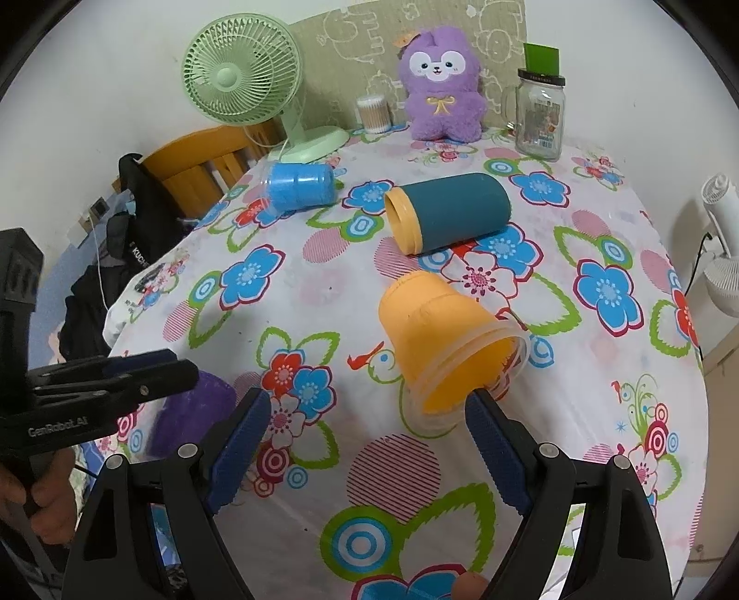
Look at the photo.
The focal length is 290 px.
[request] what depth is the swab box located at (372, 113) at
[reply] 43.9 centimeters
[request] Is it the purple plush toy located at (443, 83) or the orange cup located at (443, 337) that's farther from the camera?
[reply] The purple plush toy
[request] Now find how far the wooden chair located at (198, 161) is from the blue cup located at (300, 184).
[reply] 61.5 centimeters
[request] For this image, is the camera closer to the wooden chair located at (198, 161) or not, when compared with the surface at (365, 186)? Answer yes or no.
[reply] No
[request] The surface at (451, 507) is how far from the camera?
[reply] 13.8 centimeters
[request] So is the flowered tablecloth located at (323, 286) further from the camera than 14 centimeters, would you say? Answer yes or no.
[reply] Yes
